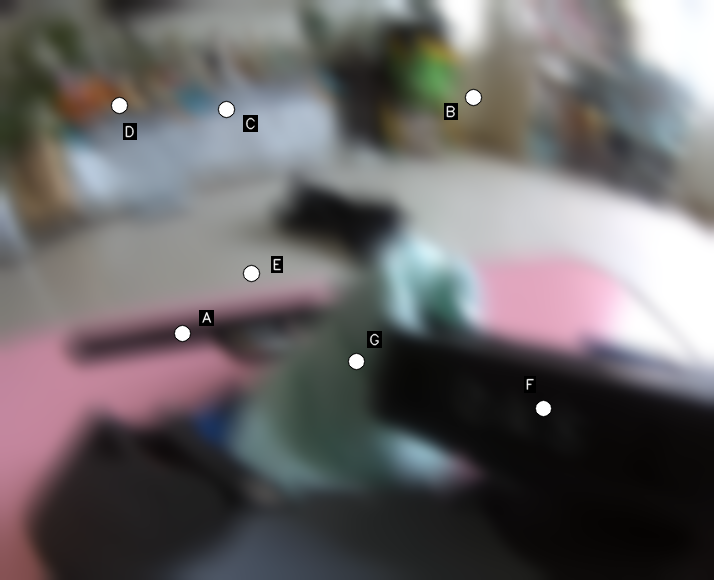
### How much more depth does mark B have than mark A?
About 1.534 m

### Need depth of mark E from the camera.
About 0.735 m

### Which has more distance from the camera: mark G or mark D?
Mark D

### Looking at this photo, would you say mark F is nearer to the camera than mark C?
Yes

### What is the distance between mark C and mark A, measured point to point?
About 1.310 m

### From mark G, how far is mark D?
About 1.608 m

